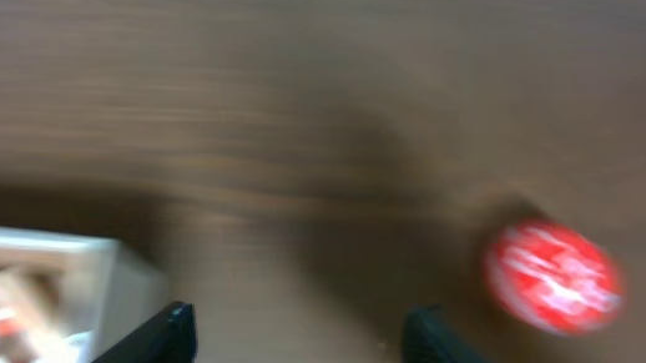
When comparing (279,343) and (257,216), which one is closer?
(279,343)

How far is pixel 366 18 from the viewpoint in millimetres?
358

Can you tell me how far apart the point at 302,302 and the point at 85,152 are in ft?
0.607

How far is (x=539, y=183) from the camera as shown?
0.321m

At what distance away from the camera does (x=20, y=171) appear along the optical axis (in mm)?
264

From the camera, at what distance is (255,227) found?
10.81 inches

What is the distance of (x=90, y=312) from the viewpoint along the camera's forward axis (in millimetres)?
167

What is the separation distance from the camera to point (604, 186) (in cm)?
32.9

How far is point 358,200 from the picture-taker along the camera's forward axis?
29.3cm

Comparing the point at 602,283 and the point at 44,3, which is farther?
the point at 44,3

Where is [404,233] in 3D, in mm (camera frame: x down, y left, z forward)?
(37, -57, 289)

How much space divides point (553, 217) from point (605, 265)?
0.077 metres

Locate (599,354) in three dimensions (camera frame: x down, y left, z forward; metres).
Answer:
(0.115, -0.183, 0.278)

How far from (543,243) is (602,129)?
0.572 feet

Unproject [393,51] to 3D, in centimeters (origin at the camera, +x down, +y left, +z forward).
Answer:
(-11.0, -5.9, 34.8)

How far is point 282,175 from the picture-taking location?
0.291 metres

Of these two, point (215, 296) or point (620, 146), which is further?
point (620, 146)

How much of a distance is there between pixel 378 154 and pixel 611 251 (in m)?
0.184

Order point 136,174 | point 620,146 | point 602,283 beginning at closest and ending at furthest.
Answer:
point 602,283, point 136,174, point 620,146

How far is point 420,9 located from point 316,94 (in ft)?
0.446

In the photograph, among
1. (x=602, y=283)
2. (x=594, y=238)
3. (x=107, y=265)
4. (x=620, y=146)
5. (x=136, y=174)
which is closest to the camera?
(x=107, y=265)

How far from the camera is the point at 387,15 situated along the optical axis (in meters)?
0.362

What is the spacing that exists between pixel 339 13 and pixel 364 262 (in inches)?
8.55
